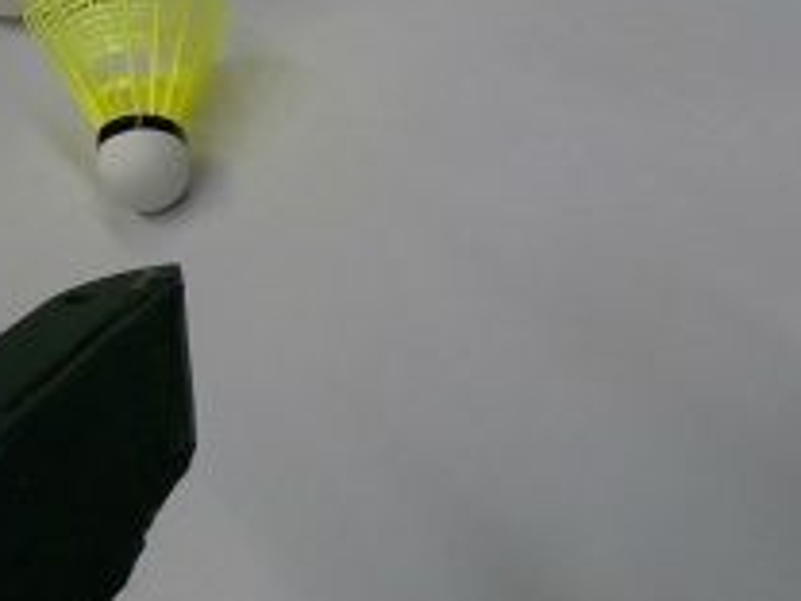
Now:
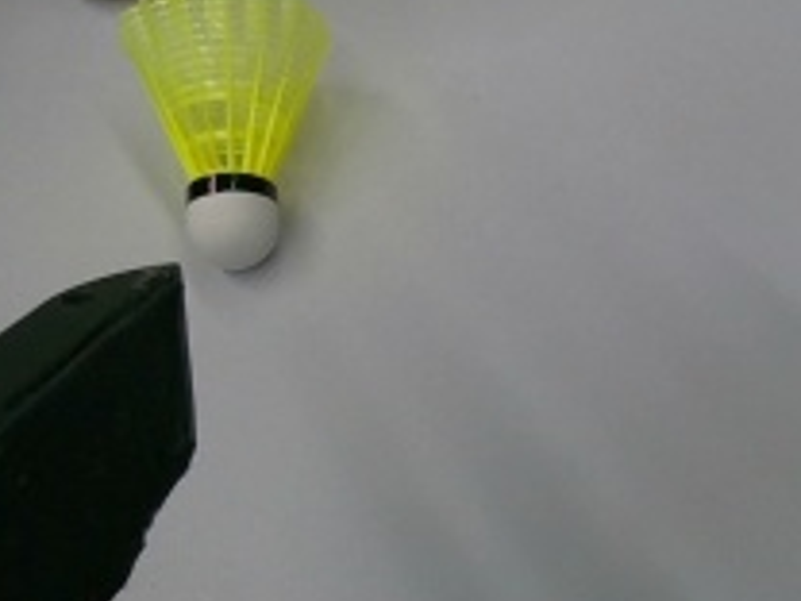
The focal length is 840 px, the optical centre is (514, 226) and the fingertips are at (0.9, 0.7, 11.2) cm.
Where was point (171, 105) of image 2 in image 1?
[76, 66]
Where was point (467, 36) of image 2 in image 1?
[367, 6]
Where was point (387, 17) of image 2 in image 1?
[290, 0]
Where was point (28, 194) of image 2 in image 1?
out of view
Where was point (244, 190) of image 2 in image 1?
[149, 129]
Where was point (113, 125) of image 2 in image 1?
[32, 118]
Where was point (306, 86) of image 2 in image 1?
[207, 45]
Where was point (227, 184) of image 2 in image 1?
[132, 124]
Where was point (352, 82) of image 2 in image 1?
[258, 53]
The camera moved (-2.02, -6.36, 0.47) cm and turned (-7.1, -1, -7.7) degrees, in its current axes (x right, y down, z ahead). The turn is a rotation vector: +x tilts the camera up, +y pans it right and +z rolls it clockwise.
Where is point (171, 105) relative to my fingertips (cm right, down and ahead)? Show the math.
Match in image 1: (76, 66)
Lens distortion: small
Without the rotation = (76, 66) rotated by (7.1, 1, 7.7) degrees = (112, -102)
Shift in y = -102 - 105 = -207 px
Pixels from centre = -102 - 226 = -328 px
Depth = (focal length * move down - pixels from centre * move ahead) / shift = (840 * (-6.36) - (-328) * 0.47) / (-207) = (-5342.4 - (-154.16)) / (-207) = -5188.24 / (-207) = 25.1 cm
Right of the camera = (x - centre x) * depth / focal length = (171 - 514) * 25.1 / 840 = -10.2 cm
Down from the camera = (y - centre y) * depth / focal length = (105 - 226) * 25.1 / 840 = -3.6 cm
From the fingertips = (right, down, depth) - fingertips = (-10.2, -3.6, 25.1) - (0.9, 0.7, 11.2) = (-11.1, -4.3, 13.9) cm
If I closed now, would that point be between the fingertips? no
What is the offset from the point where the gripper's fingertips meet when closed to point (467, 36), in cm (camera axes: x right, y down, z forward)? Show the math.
Match in image 1: (367, 6)
Lens distortion: small
Without the rotation = (367, 6) rotated by (7.1, 1, 7.7) degrees = (415, -126)
Shift in y = -126 - 36 = -162 px
Pixels from centre = -126 - 226 = -352 px
Depth = (focal length * move down - pixels from centre * move ahead) / shift = (840 * (-6.36) - (-352) * 0.47) / (-162) = (-5342.4 - (-165.44)) / (-162) = -5176.96 / (-162) = 32.0 cm
Right of the camera = (x - centre x) * depth / focal length = (467 - 514) * 32.0 / 840 = -1.8 cm
Down from the camera = (y - centre y) * depth / focal length = (36 - 226) * 32.0 / 840 = -7.2 cm
From the fingertips = (right, down, depth) - fingertips = (-1.8, -7.2, 32.0) - (0.9, 0.7, 11.2) = (-2.7, -7.9, 20.8) cm
If I closed now, would that point be between the fingertips? no
